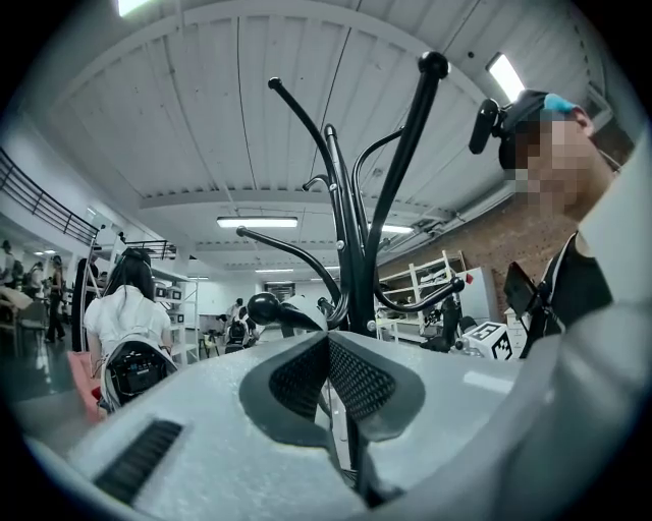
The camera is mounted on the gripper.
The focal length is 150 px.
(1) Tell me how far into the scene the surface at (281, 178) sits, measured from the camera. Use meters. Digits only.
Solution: 1.81
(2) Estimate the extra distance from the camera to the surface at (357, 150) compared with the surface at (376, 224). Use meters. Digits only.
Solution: 1.37
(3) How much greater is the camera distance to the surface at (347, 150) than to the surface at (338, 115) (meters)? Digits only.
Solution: 0.39
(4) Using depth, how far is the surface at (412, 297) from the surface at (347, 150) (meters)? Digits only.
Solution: 3.74
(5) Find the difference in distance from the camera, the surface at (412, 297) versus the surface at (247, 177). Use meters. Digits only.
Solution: 2.02
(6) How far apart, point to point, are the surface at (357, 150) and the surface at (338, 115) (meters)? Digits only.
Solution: 0.47
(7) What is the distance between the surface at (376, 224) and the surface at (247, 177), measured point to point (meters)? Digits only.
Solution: 2.10
